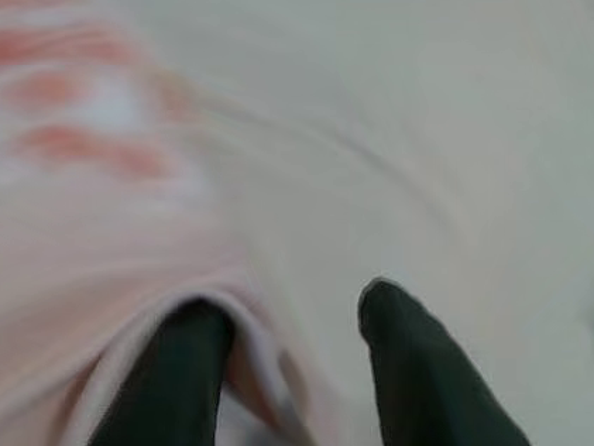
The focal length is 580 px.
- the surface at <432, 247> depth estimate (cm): 43.5
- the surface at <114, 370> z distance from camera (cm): 8.6
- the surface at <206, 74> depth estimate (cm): 53.6
